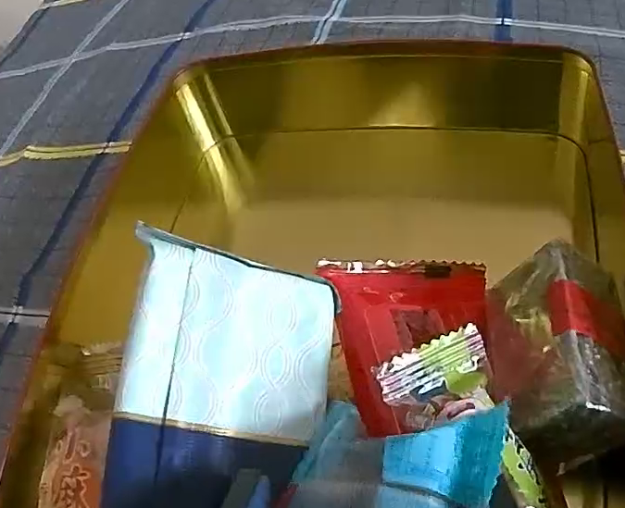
(1) Which is at less depth: the spot at pixel (523, 482) or the spot at pixel (37, 330)?
Solution: the spot at pixel (523, 482)
(2) How far do you reckon the spot at pixel (237, 266) is from the spot at pixel (167, 244)? Answer in cm.
Solution: 2.0 centimeters
(3) Looking at this photo, what's the depth of the spot at pixel (237, 266)? Answer in cm.
Solution: 15.0 centimeters
(4) Tell me if the spot at pixel (79, 22) is farther away than the spot at pixel (1, 207). Yes or no?
Solution: yes
